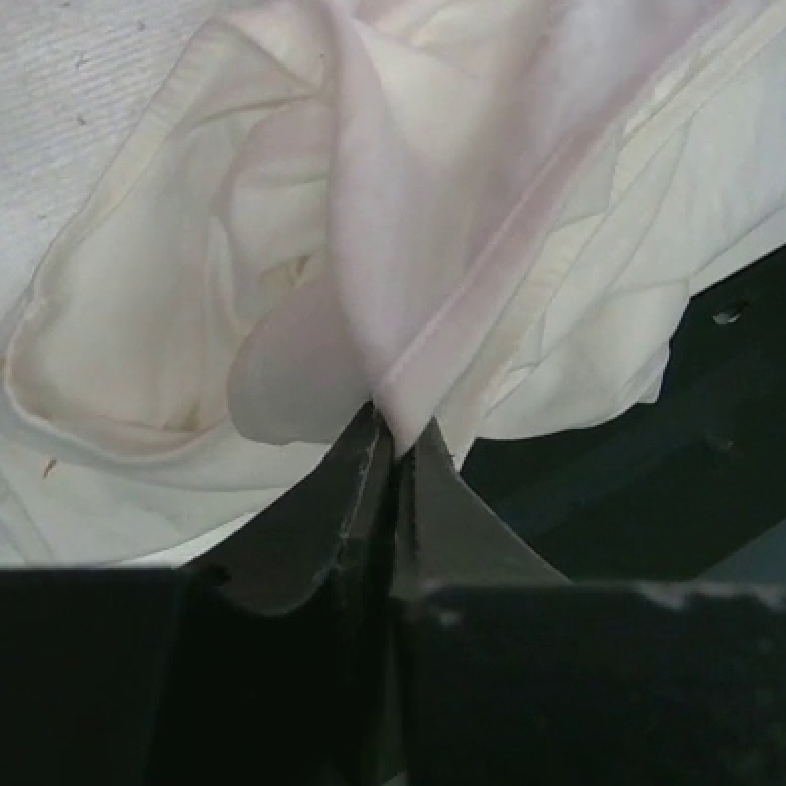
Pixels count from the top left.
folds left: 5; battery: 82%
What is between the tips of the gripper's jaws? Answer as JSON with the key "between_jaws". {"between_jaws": "white cloth"}
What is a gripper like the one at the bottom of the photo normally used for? It is used to grasp and hold objects so they can be moved.
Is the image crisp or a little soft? A little soft
How much approach distance remains between the fingertips and the point @ (754, 408)? 143 millimeters.
In this picture, the point @ (754, 408) is left of the gripper or right? Right.
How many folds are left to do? 5 folds
